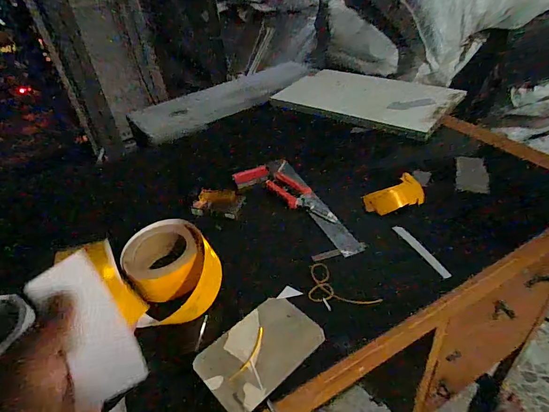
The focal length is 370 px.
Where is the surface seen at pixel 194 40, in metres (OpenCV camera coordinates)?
(-0.261, -0.545, 1.222)

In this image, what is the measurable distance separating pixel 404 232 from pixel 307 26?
2.944 ft

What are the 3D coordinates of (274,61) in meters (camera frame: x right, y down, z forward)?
(-0.001, -0.507, 1.306)

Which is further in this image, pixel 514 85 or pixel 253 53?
pixel 253 53

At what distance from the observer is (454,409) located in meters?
1.124

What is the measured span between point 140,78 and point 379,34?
2.395 ft

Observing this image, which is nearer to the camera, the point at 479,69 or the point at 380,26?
the point at 380,26

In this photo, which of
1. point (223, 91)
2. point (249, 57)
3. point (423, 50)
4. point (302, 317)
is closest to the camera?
point (302, 317)

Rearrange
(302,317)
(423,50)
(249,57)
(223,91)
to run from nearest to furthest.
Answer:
(302,317) → (423,50) → (223,91) → (249,57)

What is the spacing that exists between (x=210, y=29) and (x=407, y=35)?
0.618m

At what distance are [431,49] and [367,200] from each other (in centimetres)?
59.6

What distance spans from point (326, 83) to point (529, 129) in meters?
0.649

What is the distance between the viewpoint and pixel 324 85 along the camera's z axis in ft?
3.617

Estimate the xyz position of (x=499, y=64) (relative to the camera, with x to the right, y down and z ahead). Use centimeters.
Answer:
(71.0, -44.7, 117.1)

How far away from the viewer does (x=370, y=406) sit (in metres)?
1.117

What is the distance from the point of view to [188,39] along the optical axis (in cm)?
121.0

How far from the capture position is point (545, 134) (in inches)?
46.07

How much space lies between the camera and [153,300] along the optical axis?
1.754 feet

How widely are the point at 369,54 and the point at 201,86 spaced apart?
0.556m

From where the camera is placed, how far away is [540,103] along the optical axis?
1095 millimetres

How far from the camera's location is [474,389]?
3.615ft

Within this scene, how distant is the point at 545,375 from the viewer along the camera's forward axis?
111.4 cm
